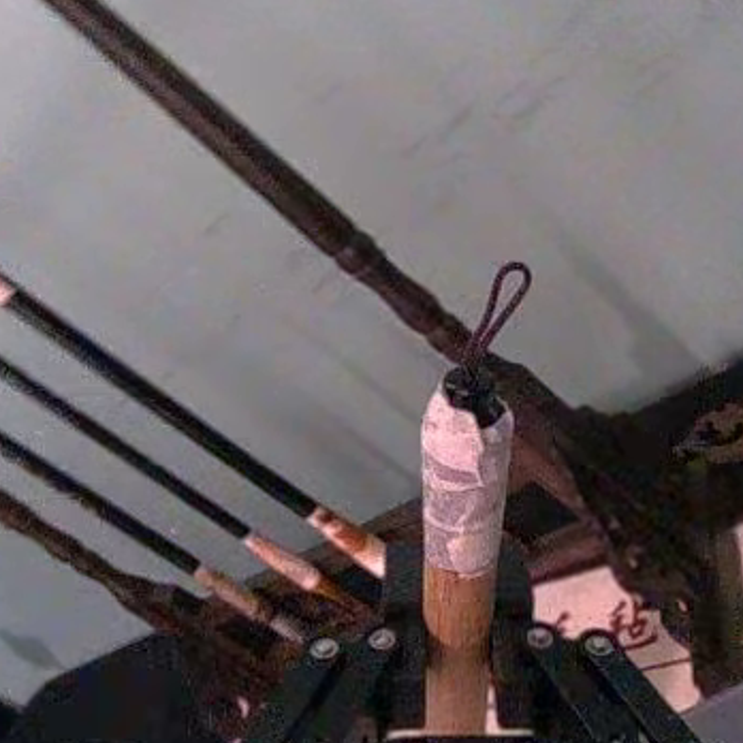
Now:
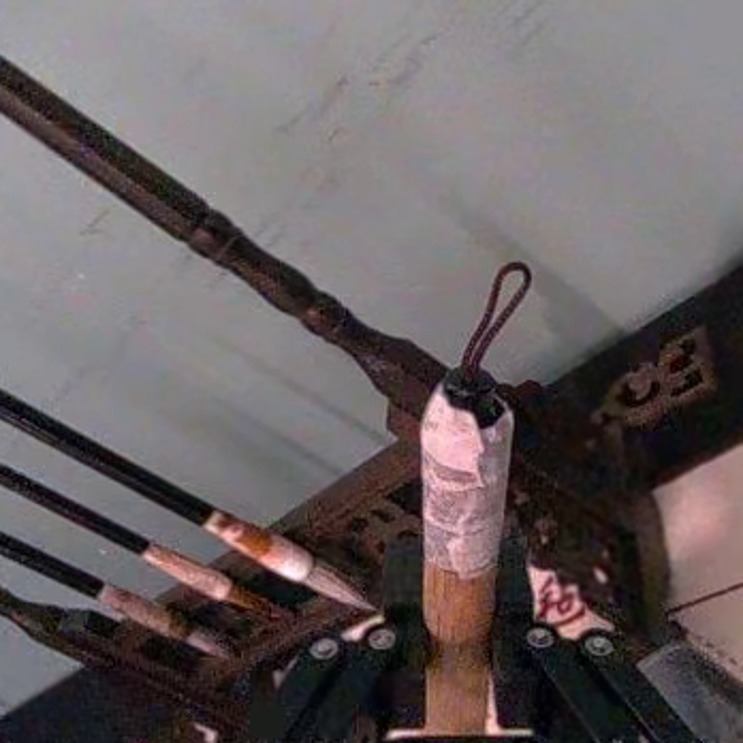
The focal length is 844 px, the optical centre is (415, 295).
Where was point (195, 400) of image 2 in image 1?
[284, 396]
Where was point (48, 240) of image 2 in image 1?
[169, 235]
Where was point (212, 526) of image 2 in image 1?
[314, 520]
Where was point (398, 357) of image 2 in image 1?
[513, 381]
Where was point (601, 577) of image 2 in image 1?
[682, 606]
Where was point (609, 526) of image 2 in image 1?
[690, 557]
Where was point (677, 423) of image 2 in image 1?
out of view
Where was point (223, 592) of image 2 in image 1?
[312, 582]
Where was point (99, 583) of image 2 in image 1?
[195, 562]
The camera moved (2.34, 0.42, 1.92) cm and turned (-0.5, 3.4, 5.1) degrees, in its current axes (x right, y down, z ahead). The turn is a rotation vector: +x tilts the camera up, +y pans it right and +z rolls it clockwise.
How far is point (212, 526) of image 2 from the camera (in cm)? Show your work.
Match in image 1: (314, 520)
Lens distortion: small
Corrected for the turn = (314, 520) rotated by (0.5, -3.4, -5.1) degrees = (283, 524)
Disparity in x = 283 - 212 = 71 px
Pixels from centre = 283 - 415 = -132 px
Depth = (focal length · move right - pixels from centre · move ahead) / disparity = (844 · 2.34 - (-132) · 1.92) / 71 = (1974.96 - (-253.44)) / 71 = 2228.4 / 71 = 31.4 cm
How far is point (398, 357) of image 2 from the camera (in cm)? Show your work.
Match in image 1: (513, 381)
Lens distortion: small
Corrected for the turn = (513, 381) rotated by (0.5, -3.4, -5.1) degrees = (469, 366)
Disparity in x = 469 - 398 = 71 px
Pixels from centre = 469 - 415 = 54 px
Depth = (focal length · move right - pixels from centre · move ahead) / disparity = (844 · 2.34 - 54 · 1.92) / 71 = (1974.96 - 103.68) / 71 = 1871.28 / 71 = 26.4 cm
